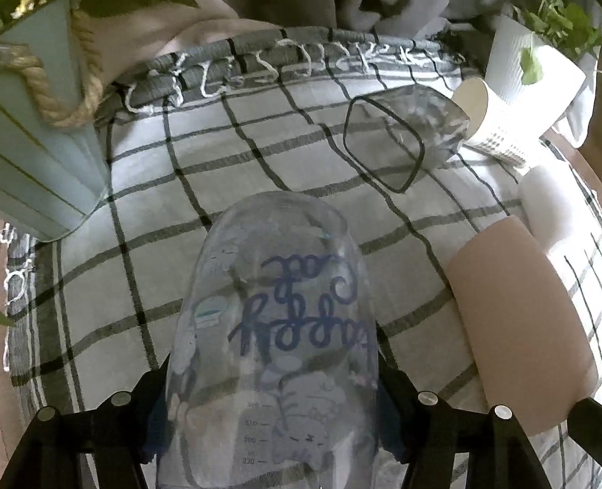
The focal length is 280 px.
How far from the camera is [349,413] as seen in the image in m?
0.067

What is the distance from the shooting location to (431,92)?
0.192 meters

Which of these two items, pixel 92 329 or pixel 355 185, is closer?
pixel 92 329

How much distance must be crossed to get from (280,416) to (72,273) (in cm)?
18.4

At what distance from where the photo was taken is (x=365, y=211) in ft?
0.618

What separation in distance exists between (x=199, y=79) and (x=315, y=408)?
0.302 metres

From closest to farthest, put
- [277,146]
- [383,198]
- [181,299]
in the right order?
[181,299] → [383,198] → [277,146]

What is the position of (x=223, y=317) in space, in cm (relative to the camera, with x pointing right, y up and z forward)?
(-2.2, -2.1, 7.5)

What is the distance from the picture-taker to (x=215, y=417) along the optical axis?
6.0cm

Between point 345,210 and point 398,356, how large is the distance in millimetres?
99

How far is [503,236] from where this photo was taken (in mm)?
116

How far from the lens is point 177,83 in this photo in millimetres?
236

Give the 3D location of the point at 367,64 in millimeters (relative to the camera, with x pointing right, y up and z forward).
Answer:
(88, 228, 295)

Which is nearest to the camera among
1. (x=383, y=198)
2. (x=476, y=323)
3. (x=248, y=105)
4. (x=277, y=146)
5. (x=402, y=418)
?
(x=402, y=418)

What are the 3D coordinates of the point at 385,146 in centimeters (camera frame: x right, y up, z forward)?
(6.3, 7.3, 19.3)

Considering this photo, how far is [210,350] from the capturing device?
0.070m

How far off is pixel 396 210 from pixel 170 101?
9.55 inches

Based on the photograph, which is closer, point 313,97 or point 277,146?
point 277,146

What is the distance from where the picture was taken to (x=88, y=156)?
156 millimetres

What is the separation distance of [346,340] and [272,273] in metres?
0.029

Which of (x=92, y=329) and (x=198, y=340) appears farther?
(x=92, y=329)

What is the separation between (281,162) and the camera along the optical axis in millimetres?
207

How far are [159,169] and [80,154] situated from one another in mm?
69
